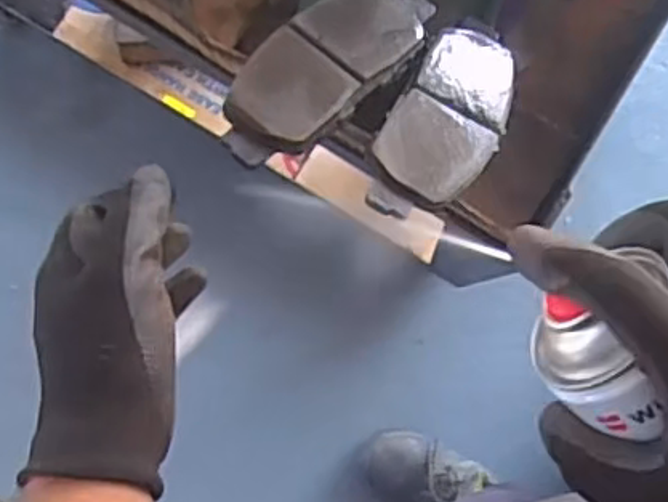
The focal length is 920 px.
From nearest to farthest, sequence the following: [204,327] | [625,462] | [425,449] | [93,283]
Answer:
[625,462] → [93,283] → [425,449] → [204,327]

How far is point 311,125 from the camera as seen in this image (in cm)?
44.7

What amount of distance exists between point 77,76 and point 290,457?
2.102ft

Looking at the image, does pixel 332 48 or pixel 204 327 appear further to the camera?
pixel 204 327

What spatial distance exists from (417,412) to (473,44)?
88.9 centimetres

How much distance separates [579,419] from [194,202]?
3.510 feet

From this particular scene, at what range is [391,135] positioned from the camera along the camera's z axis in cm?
45.5

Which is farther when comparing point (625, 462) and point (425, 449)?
point (425, 449)

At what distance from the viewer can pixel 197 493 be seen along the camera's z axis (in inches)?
53.94

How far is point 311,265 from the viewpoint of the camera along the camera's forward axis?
135.3cm

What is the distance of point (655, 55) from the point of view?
1285 millimetres

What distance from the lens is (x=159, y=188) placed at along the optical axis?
44.7cm

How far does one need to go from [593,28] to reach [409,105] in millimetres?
143

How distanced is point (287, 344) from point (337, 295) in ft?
0.33

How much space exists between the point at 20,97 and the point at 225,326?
46.6cm

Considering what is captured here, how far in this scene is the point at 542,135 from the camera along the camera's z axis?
20.56 inches

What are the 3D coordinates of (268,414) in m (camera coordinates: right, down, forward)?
(-0.092, 0.236, 1.373)

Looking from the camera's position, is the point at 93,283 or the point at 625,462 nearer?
the point at 625,462

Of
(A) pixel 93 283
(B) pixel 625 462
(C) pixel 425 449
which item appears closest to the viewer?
(B) pixel 625 462

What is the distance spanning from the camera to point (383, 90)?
477 mm

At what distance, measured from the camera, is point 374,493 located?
4.111 feet

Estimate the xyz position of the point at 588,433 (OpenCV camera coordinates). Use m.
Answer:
(0.093, 0.067, 0.332)

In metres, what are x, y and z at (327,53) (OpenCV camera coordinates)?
(-0.003, -0.101, 0.469)
